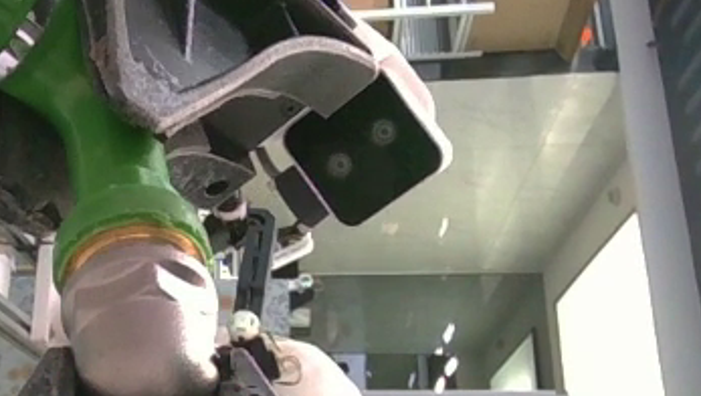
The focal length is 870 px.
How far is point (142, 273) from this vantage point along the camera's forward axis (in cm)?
13.3

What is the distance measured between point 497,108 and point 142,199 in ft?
15.639

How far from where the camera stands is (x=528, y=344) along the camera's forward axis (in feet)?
17.137

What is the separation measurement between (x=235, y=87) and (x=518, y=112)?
474.5 centimetres

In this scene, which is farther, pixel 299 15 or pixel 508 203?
pixel 508 203

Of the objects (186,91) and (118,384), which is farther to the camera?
(186,91)

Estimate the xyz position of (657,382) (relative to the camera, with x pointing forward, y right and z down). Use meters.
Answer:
(4.367, 1.390, 0.870)

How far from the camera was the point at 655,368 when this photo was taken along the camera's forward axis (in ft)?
14.428

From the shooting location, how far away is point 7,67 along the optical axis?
0.161 metres

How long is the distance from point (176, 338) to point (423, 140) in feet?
0.577

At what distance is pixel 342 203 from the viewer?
29.9cm

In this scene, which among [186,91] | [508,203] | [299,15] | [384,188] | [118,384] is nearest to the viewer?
[118,384]

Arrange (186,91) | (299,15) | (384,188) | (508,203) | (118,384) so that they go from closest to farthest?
(118,384) → (186,91) → (299,15) → (384,188) → (508,203)

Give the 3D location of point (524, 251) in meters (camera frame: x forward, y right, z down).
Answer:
(5.432, 0.982, 0.325)

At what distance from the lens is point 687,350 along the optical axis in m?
4.308

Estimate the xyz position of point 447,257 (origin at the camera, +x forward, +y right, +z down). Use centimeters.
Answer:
(541.7, 54.6, 36.3)

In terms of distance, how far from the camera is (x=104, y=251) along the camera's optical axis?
0.137m

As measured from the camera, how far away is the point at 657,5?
4.837m

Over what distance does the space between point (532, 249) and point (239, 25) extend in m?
5.332

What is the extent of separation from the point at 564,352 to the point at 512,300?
1.345 feet

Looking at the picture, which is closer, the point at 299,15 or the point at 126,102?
the point at 126,102

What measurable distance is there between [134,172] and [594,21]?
488.7 centimetres

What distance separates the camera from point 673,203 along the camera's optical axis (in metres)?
4.521
